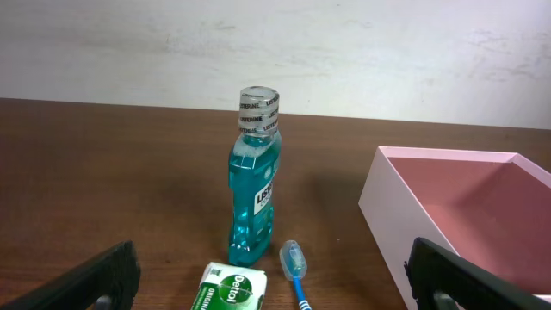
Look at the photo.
[request] Which way is the green-and-white soap pack from the hand, and how far along each of the hand's axes? Give it in centimeters. Use signs: + is right and down and forward.
[reply] -3.5, 12.6, 8.7
[request] How far does the teal mouthwash bottle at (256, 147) lie from the point of view of this shot? Give it in centimeters.
[reply] 22.4
[request] up or down in the cam view to aim at the toothbrush
[reply] down
[request] need to line the fingers up with the teal mouthwash bottle, which way, left or right?
[reply] left
[request] Looking at the gripper, is the toothbrush off to its left or its right?
[reply] right
[request] How far does the arm still need to advance before the fingertips are even with the toothbrush? Give it in centimeters.
[reply] 13.3
